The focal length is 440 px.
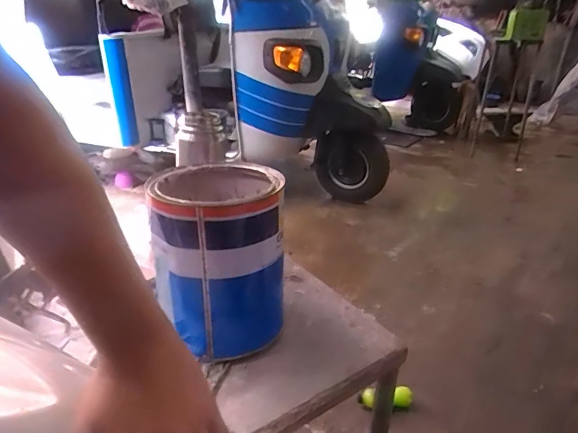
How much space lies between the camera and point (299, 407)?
49.4cm

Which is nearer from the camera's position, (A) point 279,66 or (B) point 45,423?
(B) point 45,423

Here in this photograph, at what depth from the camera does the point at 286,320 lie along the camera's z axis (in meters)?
0.630

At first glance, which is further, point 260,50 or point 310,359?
point 260,50

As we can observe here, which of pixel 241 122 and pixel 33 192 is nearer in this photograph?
pixel 33 192

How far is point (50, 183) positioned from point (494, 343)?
1.672 metres

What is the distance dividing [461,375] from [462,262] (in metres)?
0.650

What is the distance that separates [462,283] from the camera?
6.377 ft

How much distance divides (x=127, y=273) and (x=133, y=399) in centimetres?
9.6

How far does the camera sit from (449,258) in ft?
6.866

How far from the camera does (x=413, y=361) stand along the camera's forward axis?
5.247ft

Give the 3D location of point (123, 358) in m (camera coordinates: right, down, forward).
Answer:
(-0.129, 0.111, 0.346)

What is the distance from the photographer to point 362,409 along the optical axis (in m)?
1.356

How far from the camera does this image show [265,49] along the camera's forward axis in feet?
7.005

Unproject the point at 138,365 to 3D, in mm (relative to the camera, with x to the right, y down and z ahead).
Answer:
(-118, 117, 346)

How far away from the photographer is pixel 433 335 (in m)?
1.698

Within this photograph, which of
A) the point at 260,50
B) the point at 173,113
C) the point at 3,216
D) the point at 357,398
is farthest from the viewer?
the point at 173,113

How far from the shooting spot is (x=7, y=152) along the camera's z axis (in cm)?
32.8

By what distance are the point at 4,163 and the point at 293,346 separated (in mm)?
407

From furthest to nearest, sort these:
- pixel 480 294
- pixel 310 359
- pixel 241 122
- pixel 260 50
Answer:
pixel 241 122, pixel 260 50, pixel 480 294, pixel 310 359

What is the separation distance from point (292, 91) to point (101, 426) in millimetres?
2118

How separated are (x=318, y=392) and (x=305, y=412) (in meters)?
0.028

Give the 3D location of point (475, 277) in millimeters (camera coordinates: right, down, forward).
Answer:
(828, 273, 1960)
